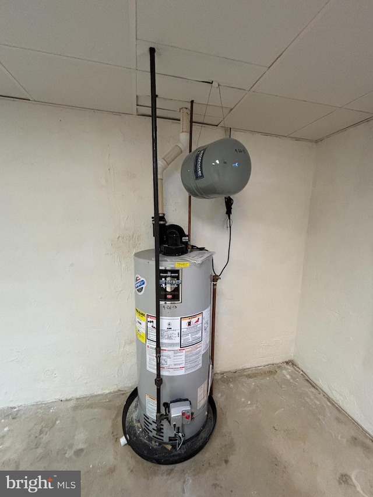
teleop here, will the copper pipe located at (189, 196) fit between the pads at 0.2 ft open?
yep
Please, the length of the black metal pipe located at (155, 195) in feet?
roughly 6.2 ft
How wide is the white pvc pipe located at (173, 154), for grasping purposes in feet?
roughly 0.2 ft
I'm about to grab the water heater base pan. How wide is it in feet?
roughly 1.7 ft
